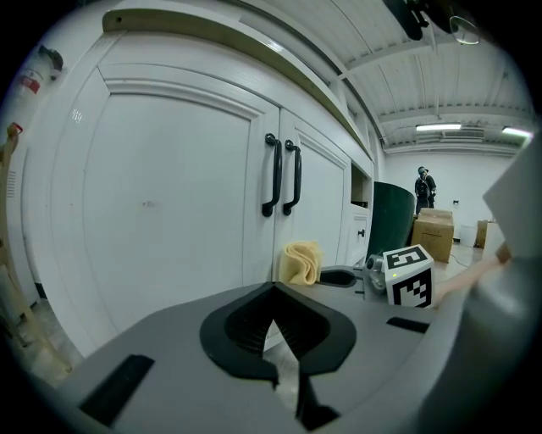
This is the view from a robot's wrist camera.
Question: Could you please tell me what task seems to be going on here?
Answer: The gripper is facing a closed cabinet, perhaps to open its doors, though the exact task isn't clear from this photo alone.

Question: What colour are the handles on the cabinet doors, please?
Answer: The handles on the cabinet doors are black.

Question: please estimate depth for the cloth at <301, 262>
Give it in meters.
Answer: ~0.164 meters

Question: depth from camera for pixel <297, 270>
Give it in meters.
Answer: ~0.167 meters

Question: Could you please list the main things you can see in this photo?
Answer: I can see a cabinet with two door handles, a folded cloth, a gripper, a cube with printed square markers, a large rounded bin-like object, and some boxes in the background.

